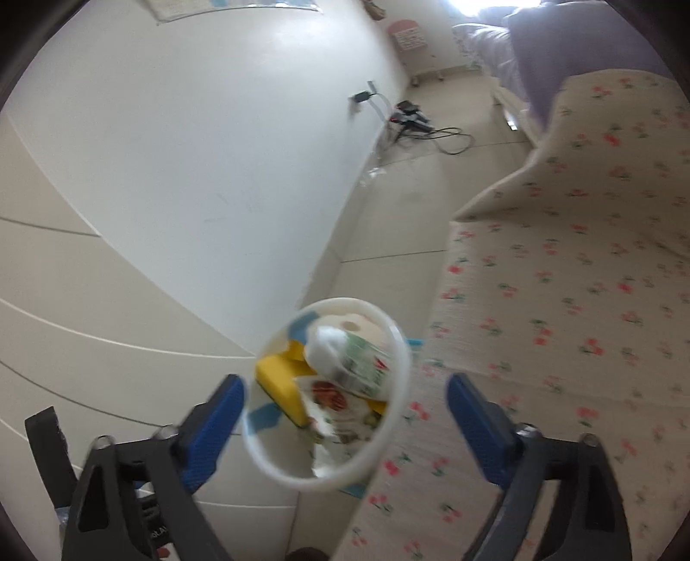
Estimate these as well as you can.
Input: Tell me if the spot at (177, 421) is beyond 60 cm from the camera. Return a boolean.
Output: false
Input: How far away from the viewer does the spot at (493, 199) sit? No need to be exact.
Output: ~19 cm
Input: Between the spot at (459, 398) and the spot at (428, 185), what's closest to the camera?
Output: the spot at (459, 398)
Input: distance camera the spot at (232, 485)
No need to be exact.
Output: ~33 cm
Input: Does the spot at (360, 150) lie beyond 40 cm of the camera? Return a boolean.
Output: true
Input: depth from camera for the spot at (256, 425)
No need to be exact.
Output: ~26 cm
